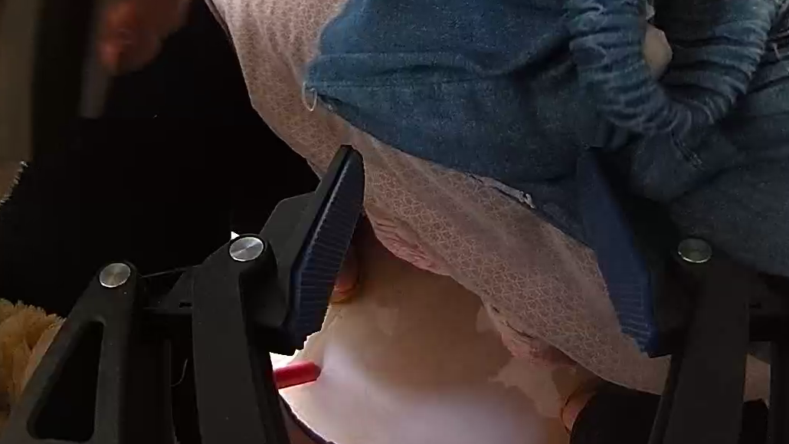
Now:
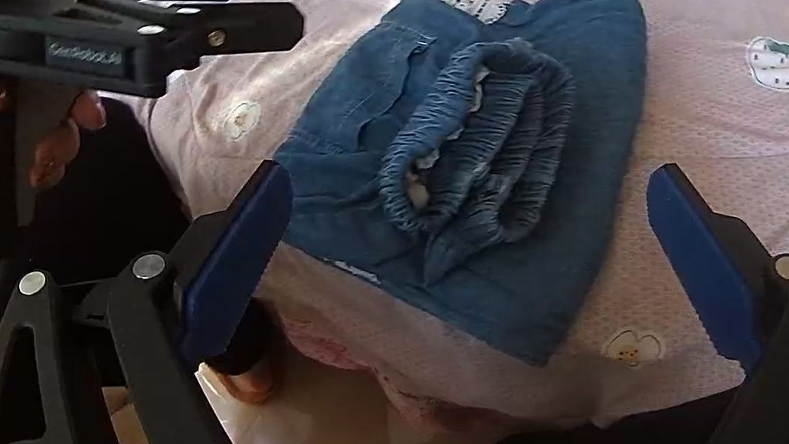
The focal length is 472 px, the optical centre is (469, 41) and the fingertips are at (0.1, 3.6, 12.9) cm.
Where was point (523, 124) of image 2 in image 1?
out of view
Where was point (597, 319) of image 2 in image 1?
out of view
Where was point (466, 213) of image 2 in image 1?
[753, 86]
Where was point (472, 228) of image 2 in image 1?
[762, 116]
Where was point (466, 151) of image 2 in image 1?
out of view
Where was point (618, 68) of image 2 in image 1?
out of view
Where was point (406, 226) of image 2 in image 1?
[642, 122]
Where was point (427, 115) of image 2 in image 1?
out of view
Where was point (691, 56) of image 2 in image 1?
out of view
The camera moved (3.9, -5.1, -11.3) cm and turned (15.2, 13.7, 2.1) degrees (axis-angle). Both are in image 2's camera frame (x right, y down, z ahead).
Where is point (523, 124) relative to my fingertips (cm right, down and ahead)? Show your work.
In image 1: out of view, so can't triangulate
Depth by eye ≈ 22.7 cm
Right of the camera = (x - centre x) · depth / focal length = (523 - 469) · 22.7 / 472 = 2.6 cm
Down from the camera = (y - centre y) · depth / focal length = (124 - 41) · 22.7 / 472 = 4.0 cm
From the fingertips = (right, down, depth) - fingertips = (2.6, 4.0, 22.7) - (0.1, 3.6, 12.9) = (2.5, 0.4, 9.8) cm
Would closing now pinch that exact spot? no
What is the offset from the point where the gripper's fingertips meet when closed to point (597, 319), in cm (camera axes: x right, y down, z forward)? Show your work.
In image 1: out of view, so can't triangulate
Depth by eye ≈ 19.3 cm
Right of the camera ≈ 6.2 cm
Down from the camera ≈ 13.4 cm
From the fingertips = (right, down, depth) - fingertips = (6.2, 13.4, 19.3) - (0.1, 3.6, 12.9) = (6.1, 9.8, 6.4) cm
Would closing now pinch that exact spot? no
